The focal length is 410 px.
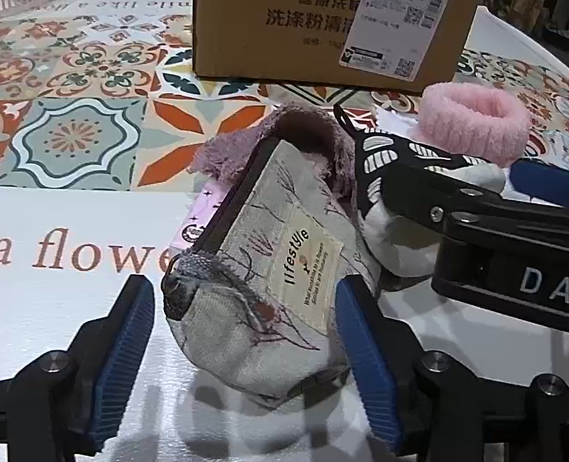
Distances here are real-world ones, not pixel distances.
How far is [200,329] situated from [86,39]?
355 mm

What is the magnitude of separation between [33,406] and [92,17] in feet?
1.473

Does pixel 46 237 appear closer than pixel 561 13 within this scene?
Yes

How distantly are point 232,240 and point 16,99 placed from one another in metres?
0.250

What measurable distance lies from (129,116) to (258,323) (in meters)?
0.204

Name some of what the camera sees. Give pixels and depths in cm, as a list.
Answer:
- mauve towel (303, 139): 18.5 cm
- grey fabric pouch (270, 293): 12.4 cm

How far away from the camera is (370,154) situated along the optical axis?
18.4 cm

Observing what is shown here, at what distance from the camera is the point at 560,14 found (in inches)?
86.68

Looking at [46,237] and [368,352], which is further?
[46,237]

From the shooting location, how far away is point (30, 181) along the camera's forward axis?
20.6 cm

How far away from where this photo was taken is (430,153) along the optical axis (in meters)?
0.177

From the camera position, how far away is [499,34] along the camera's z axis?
0.588 meters

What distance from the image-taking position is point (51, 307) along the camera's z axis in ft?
0.526

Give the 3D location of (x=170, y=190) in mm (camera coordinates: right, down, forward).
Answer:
(-63, -22, 221)

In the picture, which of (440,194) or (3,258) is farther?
(3,258)

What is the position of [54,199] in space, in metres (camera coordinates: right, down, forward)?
(-0.126, -0.015, 0.201)

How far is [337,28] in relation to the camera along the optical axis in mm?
285

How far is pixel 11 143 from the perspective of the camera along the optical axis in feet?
0.730
